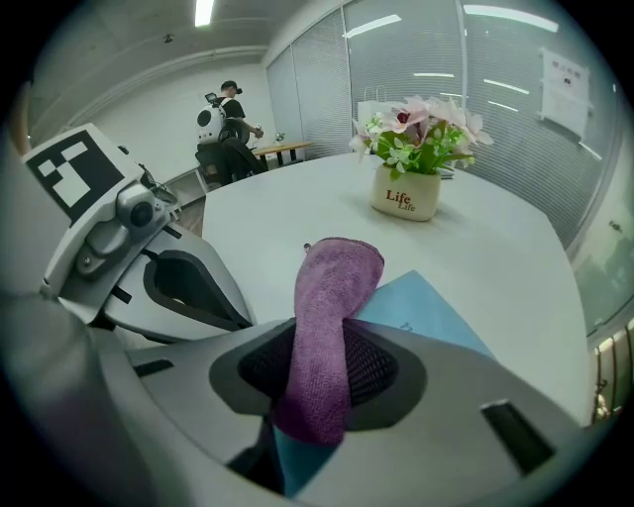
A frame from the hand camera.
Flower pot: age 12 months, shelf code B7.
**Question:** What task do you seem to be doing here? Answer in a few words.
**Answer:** Handling a cloth, perhaps wiping the table

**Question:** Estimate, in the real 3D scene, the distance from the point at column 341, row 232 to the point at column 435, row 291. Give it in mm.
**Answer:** 145 millimeters.

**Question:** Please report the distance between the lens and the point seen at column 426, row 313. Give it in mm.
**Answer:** 110 millimeters.

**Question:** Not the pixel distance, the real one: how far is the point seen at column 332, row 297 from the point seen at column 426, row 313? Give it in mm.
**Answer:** 90 millimeters.

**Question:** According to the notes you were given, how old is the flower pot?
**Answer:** 12 months

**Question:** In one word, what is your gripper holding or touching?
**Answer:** Cloth

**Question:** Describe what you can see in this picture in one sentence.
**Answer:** A gripper holds a purple cloth over a white table with a blue sheet-like item and a pot of flowers on it, while a person stands in the background of an office-like room.

